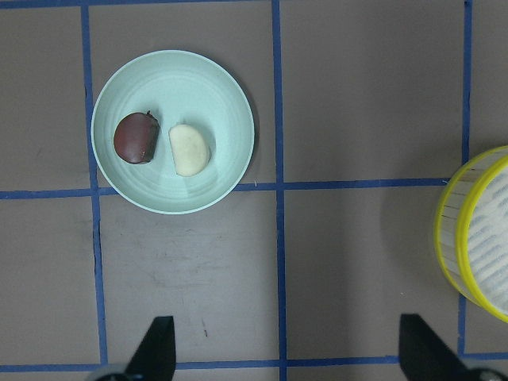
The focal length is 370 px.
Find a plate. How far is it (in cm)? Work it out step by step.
Pixel: (177, 85)
Endpoints: (172, 50), (172, 213)
Size in the image = 213 - 50 = 163 px
Real size: about 20.0 cm
Depth = focal length * real size / size in the image = 370 * 20.0 / 163 = 45.4 cm
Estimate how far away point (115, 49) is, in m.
0.467
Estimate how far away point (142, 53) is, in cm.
46.8
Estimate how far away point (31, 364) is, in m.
0.497
